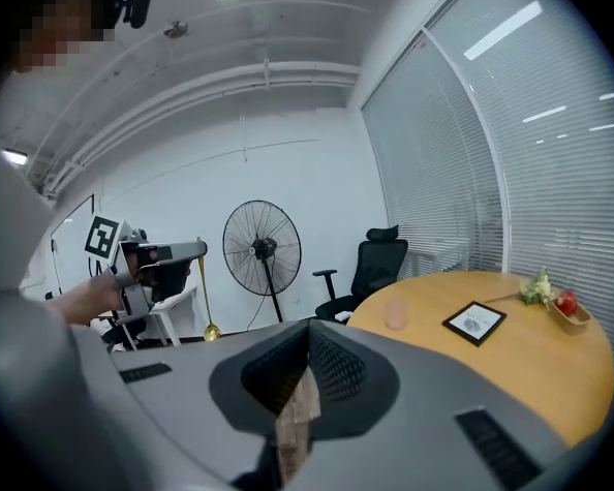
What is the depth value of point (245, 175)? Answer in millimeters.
1538 millimeters
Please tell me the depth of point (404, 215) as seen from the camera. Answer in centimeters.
125.6 centimeters
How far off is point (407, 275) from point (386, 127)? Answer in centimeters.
142.4 centimeters
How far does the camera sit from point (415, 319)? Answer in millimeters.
466 millimeters
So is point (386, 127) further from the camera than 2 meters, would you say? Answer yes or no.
No
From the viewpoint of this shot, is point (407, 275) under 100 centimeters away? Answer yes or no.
No
